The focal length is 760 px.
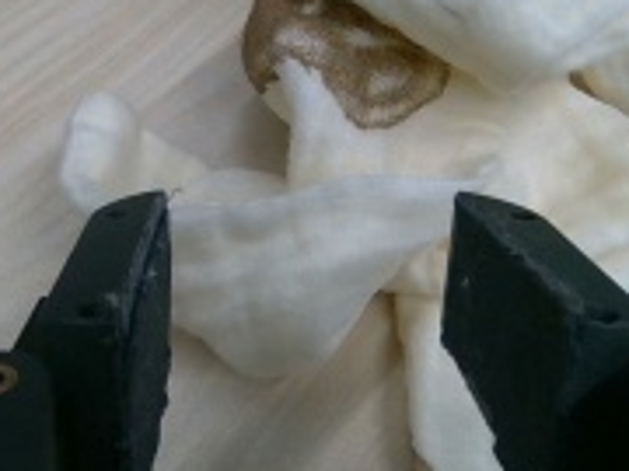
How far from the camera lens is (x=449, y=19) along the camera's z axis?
125 millimetres

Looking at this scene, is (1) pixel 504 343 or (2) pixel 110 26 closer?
(1) pixel 504 343

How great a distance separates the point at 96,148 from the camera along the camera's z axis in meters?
0.14

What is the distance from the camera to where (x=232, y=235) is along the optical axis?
0.372ft

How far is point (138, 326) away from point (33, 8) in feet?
0.45

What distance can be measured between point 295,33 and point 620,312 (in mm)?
83

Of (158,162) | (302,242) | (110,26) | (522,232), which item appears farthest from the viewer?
(110,26)

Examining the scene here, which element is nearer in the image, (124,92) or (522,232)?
(522,232)

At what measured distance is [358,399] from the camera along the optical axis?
0.474 feet

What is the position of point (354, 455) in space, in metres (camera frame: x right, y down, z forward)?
(0.007, 0.040, 0.139)

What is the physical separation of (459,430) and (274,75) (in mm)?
72

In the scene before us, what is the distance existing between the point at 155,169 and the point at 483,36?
0.231ft

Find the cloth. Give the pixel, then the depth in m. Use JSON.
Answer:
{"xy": [557, 137], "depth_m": 0.143}

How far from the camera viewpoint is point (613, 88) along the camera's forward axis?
16.0 cm

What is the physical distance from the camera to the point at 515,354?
0.275 ft

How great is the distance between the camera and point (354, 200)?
0.12 meters

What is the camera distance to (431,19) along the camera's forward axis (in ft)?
0.42

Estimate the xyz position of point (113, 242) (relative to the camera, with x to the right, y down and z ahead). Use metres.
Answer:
(-0.022, 0.001, 0.082)
